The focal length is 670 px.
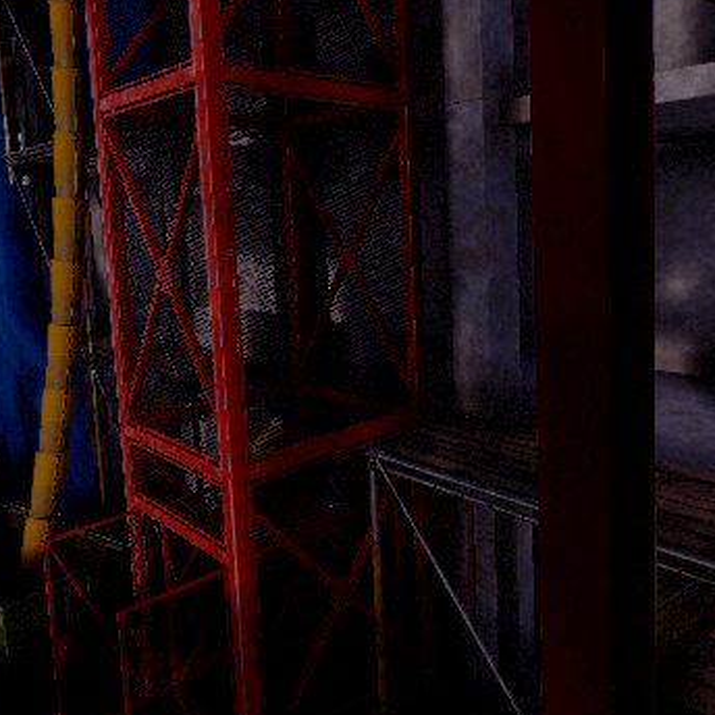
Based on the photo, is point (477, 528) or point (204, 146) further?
point (477, 528)

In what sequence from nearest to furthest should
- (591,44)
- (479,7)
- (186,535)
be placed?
(591,44) < (479,7) < (186,535)

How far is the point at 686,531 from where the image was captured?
4.83m

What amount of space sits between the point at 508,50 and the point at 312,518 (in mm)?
6114

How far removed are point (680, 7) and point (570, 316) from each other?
932cm

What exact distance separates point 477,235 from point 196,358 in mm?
3408

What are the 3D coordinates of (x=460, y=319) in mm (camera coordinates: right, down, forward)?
(1322, -503, 8158)

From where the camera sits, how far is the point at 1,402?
18.7 m

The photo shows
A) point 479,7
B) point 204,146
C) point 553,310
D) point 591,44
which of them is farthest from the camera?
point 479,7

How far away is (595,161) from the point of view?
87.6 inches

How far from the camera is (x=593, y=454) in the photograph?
247cm

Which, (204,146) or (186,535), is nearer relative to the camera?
(204,146)

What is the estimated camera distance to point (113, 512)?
16801 mm

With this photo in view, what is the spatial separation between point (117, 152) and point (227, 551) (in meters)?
4.78

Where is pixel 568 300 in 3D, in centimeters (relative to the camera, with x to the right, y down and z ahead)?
(81, -22, 243)

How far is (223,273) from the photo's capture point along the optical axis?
6737 mm

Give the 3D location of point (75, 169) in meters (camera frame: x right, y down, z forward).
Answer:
(-4.28, -3.01, 10.97)

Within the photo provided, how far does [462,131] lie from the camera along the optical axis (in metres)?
7.59

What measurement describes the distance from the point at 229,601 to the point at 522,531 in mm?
3436

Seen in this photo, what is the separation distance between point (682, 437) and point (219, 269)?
17.9 ft

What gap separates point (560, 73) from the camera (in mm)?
2271

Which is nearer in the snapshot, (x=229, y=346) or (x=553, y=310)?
(x=553, y=310)

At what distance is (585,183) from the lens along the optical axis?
2276 mm
